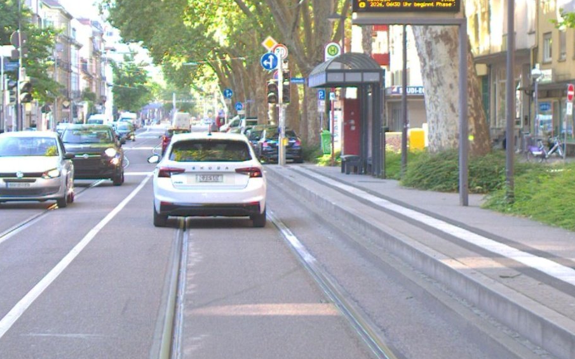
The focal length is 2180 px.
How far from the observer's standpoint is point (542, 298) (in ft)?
49.7

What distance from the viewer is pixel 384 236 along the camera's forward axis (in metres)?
26.7

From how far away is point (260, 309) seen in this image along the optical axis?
18.2m

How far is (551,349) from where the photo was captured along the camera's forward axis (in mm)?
13555

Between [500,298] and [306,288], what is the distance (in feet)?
15.4

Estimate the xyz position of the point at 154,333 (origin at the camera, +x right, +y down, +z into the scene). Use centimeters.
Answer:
(-98, 113, 1607)

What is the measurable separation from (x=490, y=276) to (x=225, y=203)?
14.8m

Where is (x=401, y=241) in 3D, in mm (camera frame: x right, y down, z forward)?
(1281, 688, 24493)

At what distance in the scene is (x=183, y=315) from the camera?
58.1 feet

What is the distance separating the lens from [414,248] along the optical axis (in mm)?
22956

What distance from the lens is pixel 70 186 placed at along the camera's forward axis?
41.1 metres

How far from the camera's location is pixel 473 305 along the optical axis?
1675cm

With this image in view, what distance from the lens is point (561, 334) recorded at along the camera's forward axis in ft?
43.6

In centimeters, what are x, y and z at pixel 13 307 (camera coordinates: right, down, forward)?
(-228, 106, 1808)
